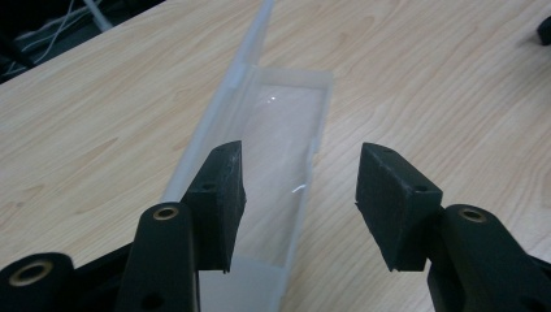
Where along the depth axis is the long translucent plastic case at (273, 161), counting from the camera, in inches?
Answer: 9.0 inches
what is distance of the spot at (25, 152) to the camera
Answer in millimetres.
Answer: 272 millimetres
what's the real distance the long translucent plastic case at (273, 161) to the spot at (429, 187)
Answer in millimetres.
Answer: 159 millimetres
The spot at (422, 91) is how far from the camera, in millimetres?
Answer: 247 millimetres
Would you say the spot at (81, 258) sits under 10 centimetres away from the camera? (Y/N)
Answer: N
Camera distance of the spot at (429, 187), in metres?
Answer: 0.074 metres
